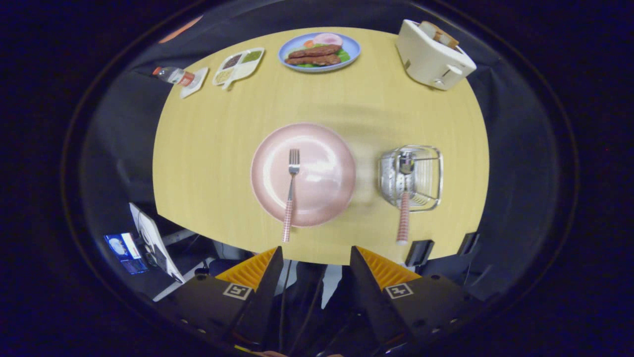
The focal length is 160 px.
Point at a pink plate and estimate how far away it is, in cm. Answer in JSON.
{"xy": [327, 174], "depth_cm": 28.8}
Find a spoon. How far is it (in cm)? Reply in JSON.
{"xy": [404, 208], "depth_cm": 17.8}
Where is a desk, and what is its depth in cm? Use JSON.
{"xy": [208, 148], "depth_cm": 31.2}
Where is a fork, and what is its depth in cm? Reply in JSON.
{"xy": [291, 196], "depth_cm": 28.7}
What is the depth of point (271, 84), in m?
0.28
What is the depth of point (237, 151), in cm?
30.5
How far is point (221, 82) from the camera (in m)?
0.28
